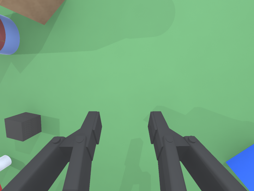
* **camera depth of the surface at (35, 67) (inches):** 5.9
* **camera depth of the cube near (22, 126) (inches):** 5.6
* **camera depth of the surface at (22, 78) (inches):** 6.2
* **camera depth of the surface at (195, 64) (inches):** 4.5
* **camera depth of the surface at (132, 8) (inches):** 4.5
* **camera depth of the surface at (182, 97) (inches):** 4.8
